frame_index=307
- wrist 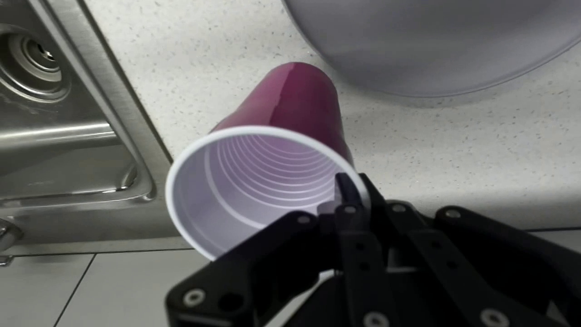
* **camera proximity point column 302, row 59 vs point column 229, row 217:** point column 229, row 217
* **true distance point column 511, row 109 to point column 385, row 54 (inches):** 5.6
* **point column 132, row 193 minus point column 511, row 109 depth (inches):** 4.4
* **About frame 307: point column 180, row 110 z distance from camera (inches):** 13.3
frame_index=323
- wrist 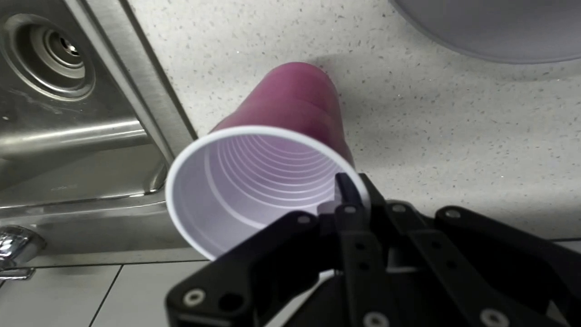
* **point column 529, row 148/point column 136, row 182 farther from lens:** point column 136, row 182
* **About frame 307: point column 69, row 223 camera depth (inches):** 19.0
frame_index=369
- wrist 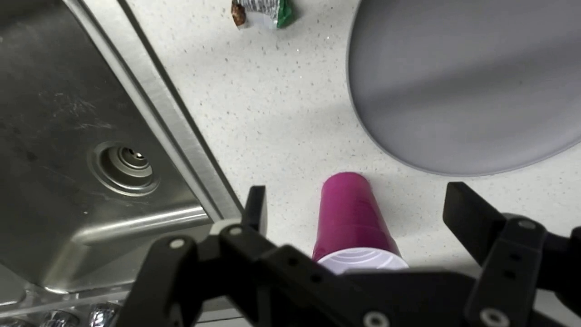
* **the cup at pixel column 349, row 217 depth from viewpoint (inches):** 11.9
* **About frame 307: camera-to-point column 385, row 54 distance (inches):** 11.0
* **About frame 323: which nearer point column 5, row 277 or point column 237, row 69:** point column 237, row 69
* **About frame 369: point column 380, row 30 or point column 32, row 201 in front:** point column 380, row 30
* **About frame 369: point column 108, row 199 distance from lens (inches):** 23.3
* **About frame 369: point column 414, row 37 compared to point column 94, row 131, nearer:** point column 414, row 37
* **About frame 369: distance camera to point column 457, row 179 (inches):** 14.8
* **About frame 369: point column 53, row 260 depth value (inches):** 23.6
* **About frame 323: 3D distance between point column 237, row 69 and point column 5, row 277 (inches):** 16.0
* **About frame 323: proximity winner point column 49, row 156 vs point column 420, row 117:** point column 420, row 117
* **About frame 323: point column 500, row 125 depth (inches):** 11.0
